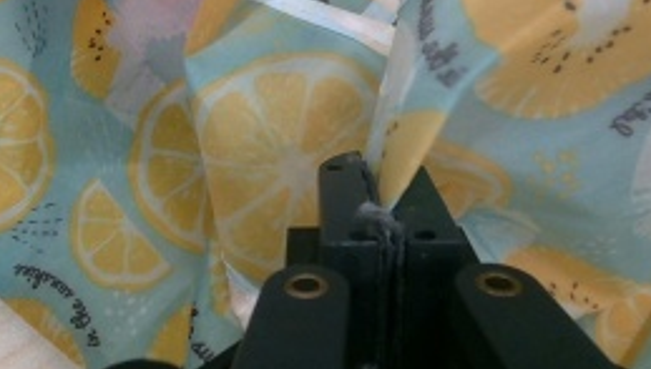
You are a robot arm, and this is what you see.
closer to viewer pixel (388,111) vs pixel (302,129) - Pixel (388,111).
closer to viewer pixel (443,224) vs pixel (315,146) - Pixel (443,224).
closer to viewer pixel (18,269) vs pixel (353,209) - Pixel (353,209).
pixel (56,312) camera depth - 16 cm.
pixel (302,129) / pixel (388,111) distance - 4 cm.
